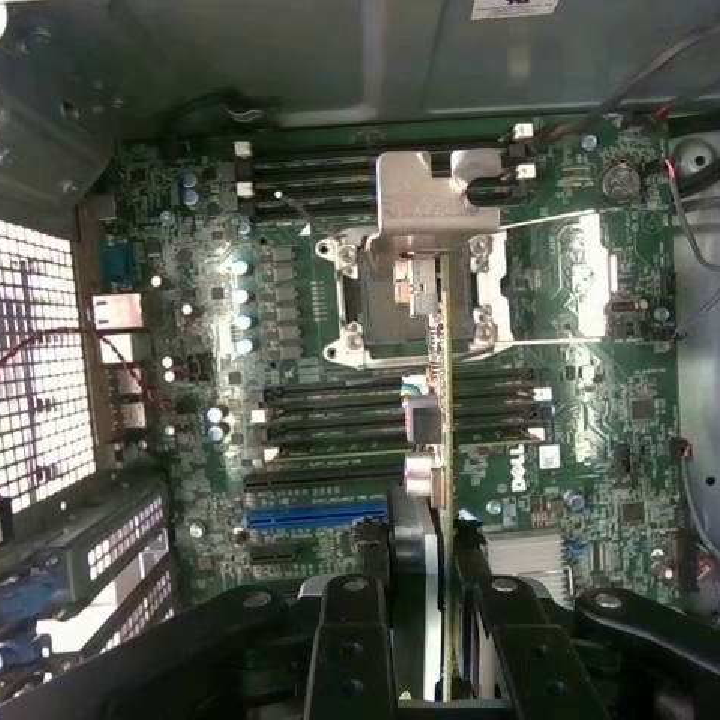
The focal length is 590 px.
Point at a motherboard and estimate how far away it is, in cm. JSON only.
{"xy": [278, 344], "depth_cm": 31.8}
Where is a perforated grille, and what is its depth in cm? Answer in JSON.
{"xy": [32, 434], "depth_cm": 23.5}
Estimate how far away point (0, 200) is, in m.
0.22
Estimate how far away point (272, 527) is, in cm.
32.5
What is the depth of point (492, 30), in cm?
22.4
